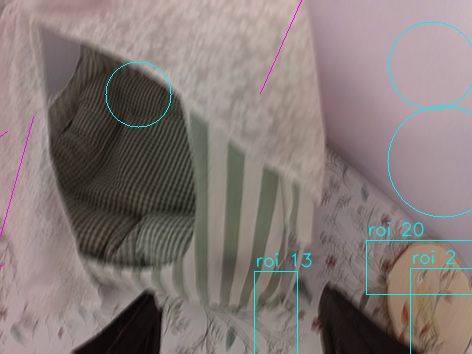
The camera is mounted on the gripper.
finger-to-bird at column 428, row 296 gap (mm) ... 335
